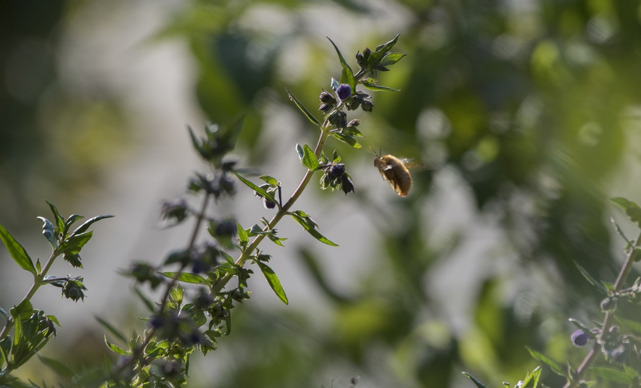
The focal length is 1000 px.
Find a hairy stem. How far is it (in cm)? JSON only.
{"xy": [277, 215], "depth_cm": 26.4}
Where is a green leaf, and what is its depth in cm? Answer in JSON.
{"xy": [345, 71], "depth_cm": 26.5}
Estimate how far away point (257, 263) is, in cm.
27.0
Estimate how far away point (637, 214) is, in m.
0.27
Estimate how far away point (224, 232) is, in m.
0.24
